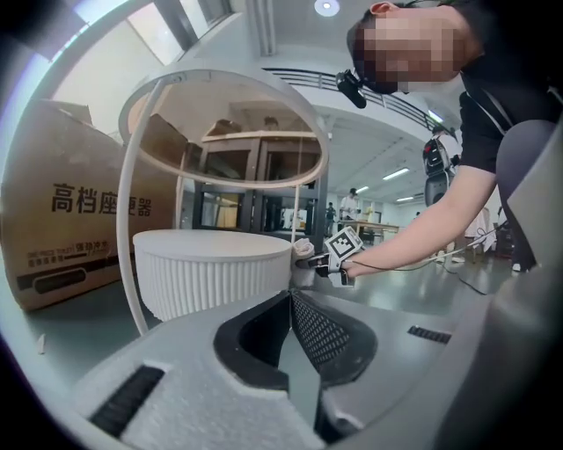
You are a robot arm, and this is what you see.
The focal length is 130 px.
**Question:** Which one's nearer, point x=368, y=173 or point x=223, y=292?
**Answer:** point x=223, y=292

**Question:** In this picture, how far from the camera is the white ribbed drum at x=211, y=268? Roughly is fine.
**Answer:** 18 cm

**Question:** Along the viewing direction, how far away is point x=224, y=150? Roughly is fine.
**Answer:** 71 cm

**Question:** Please tell me whether point x=320, y=136 or point x=186, y=308 is farther from the camera.
**Answer:** point x=320, y=136

**Question:** i need the depth for point x=345, y=318
Roughly is fine.
**Answer:** 6 cm

